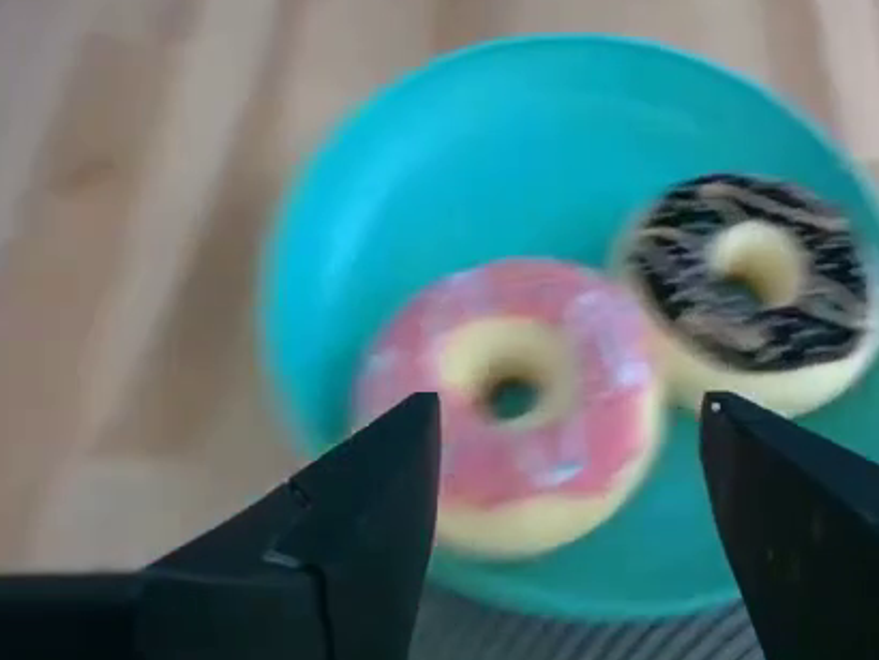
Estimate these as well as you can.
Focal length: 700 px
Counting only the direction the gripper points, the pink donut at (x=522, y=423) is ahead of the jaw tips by six centimetres.
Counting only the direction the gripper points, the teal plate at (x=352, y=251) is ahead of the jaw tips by thirteen centimetres.
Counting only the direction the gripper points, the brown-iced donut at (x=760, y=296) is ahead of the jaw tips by ten centimetres.
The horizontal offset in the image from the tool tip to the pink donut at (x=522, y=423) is one centimetre to the left.
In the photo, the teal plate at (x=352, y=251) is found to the left of the gripper.
